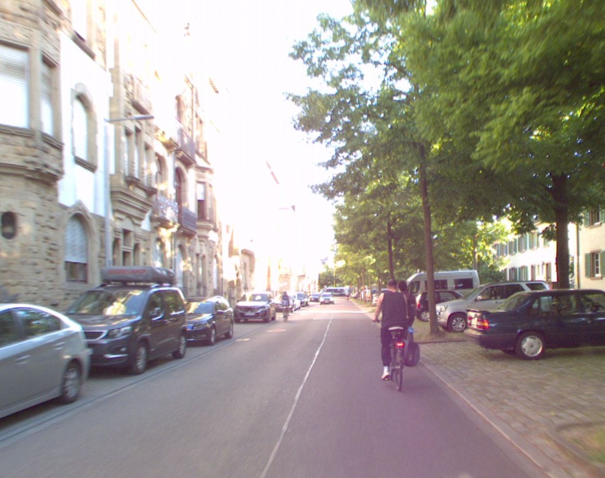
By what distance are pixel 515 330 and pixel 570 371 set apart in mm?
1989

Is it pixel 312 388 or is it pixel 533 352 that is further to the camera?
pixel 533 352

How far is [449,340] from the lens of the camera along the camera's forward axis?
15.6 meters

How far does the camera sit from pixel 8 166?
14.3 m

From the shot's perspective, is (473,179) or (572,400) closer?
(572,400)

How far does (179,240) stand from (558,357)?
784 inches

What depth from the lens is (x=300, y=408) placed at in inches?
286

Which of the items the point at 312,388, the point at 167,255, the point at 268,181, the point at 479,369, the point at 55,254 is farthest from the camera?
the point at 268,181

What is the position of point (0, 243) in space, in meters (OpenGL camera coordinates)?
(-7.28, -0.18, -14.17)

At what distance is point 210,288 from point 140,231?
36.9 ft

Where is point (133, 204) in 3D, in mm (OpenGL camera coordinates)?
(-6024, 1166, -20945)

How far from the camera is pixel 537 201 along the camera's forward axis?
21.6 meters

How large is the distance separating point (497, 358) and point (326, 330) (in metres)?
11.1

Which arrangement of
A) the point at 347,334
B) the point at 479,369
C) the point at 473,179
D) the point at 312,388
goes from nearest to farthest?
the point at 312,388, the point at 479,369, the point at 473,179, the point at 347,334

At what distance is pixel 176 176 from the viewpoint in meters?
28.7

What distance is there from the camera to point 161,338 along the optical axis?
40.4 feet

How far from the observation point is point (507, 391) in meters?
7.89

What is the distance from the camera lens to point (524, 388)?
26.3 ft

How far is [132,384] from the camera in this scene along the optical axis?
9.98m

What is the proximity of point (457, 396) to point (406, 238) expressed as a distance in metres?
20.9

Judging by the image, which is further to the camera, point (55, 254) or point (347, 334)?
point (347, 334)

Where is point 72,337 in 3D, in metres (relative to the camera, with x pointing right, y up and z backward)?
(-3.37, -1.46, -8.41)

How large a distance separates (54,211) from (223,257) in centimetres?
2096
